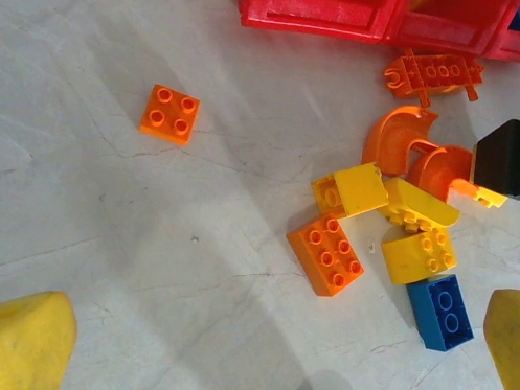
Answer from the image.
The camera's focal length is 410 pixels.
If this photo were mirrored top-to-bottom, would the orange lego near [168, 119] appear on the left or right of the blue brick near [441, 314]?
A. left
B. right

A.

If a cloth is pulled across the picture starting from the left edge, which gets covered first: the blue brick near [441, 314] or the orange lego near [168, 119]?
A. the blue brick
B. the orange lego

B.

